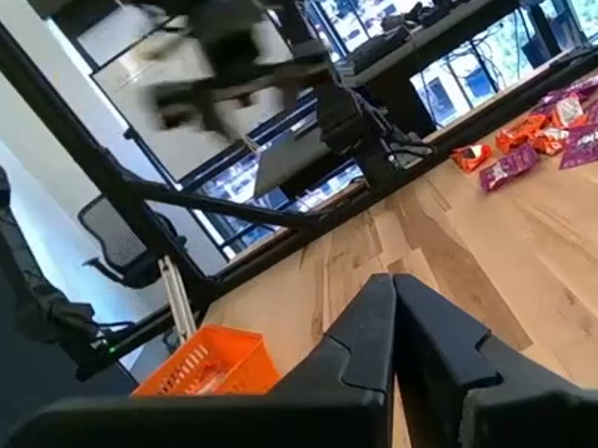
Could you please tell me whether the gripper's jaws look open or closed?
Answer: They look closed.
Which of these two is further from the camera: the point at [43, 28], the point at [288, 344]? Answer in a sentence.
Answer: My answer is the point at [43, 28].
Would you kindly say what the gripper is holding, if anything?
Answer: It doesn't appear to be holding anything.
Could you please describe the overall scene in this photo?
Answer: The view is tilted and shows a wooden tabletop with small orange and purple wrapped packets on one side and an orange plastic basket on the other. A dark gripper is in the foreground, and a black metal frame runs along the table's edge. Behind it are an office chair, desks with equipment and cables, and large bright windows.
